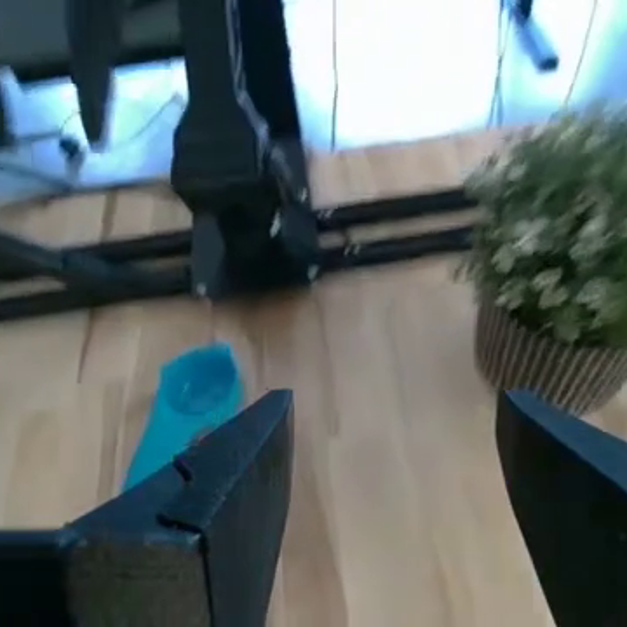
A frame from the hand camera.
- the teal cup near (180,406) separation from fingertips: 38.7 cm
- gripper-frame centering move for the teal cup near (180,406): 14.9 cm left; 17.7 cm down
